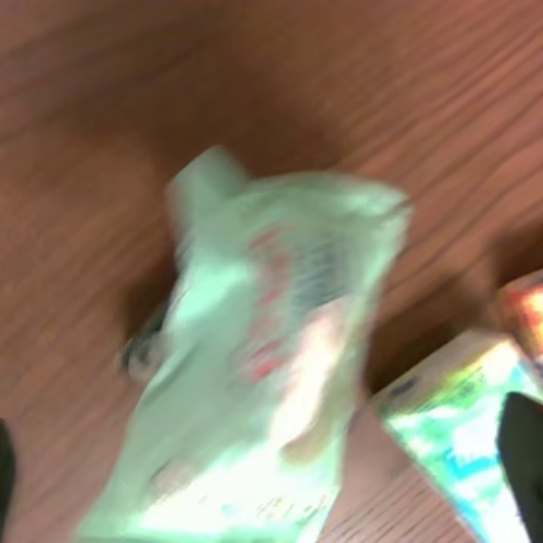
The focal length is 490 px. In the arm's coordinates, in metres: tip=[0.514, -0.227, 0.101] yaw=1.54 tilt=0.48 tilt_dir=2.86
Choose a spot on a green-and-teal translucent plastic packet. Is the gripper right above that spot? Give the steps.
Green-and-teal translucent plastic packet: pixel (291, 239)
Going straight down, the gripper lands at: (208, 362)
Offset right in the picture ≈ 0.021 m
Offset up in the picture ≈ 0.046 m
Picture right, in the arm's axes = (cos(yaw), sin(yaw)) = (cos(1.54), sin(1.54)) = (0.031, 1.000)
Picture up, in the arm's axes = (-sin(yaw), cos(yaw)) = (-1.000, 0.031)
Move = offset right × picture right + offset up × picture up = 0.021 × (0.031, 1.000) + 0.046 × (-1.000, 0.031) = (-0.045, 0.022) m
Goal = tip + move = (0.514, -0.227) + (-0.045, 0.022) = (0.469, -0.205) m
Length of the move = √((-0.045)² + 0.022²) = 0.050 m
Lined up (within 0.02 m)? 0.050 ≥ 0.02, so no
